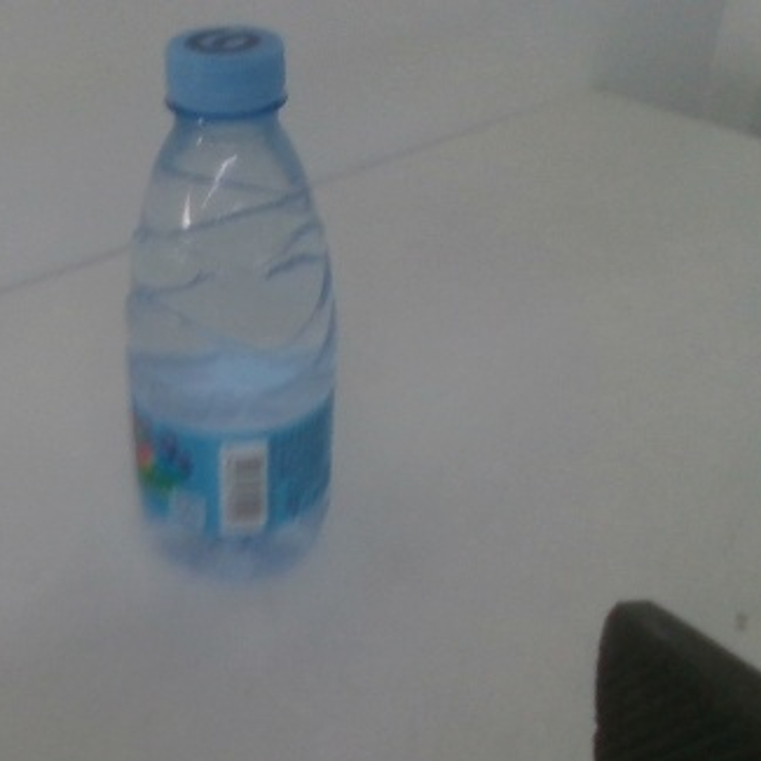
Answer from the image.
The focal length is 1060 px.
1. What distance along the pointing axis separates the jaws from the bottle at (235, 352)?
18 centimetres ahead.
